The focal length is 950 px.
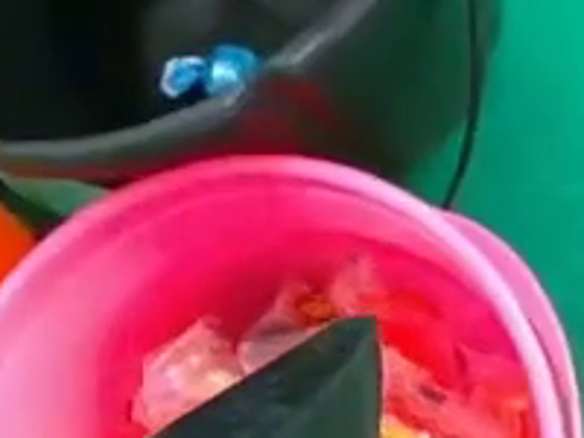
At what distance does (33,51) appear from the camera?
0.33 metres

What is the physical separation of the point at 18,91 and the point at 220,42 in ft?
0.27

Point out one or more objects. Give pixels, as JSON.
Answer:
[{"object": "blue lollipop", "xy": [211, 77]}]

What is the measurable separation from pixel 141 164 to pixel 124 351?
0.213 feet

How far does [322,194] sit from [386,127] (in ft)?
0.14

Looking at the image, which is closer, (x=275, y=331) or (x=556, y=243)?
(x=275, y=331)

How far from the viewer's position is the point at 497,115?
332 millimetres

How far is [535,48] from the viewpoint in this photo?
33.3cm

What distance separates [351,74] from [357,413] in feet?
0.44

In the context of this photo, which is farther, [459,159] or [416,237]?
[459,159]

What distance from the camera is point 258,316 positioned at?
0.875ft

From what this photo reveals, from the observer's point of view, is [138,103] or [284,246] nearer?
[284,246]

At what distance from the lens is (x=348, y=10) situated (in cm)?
20.1

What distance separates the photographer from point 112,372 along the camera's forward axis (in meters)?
0.27

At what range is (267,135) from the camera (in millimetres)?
223

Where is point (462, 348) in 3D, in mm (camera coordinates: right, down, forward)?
(43, 33, 236)

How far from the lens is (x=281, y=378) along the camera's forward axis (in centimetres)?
9.1

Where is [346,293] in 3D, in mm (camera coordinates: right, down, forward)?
(15, 20, 257)
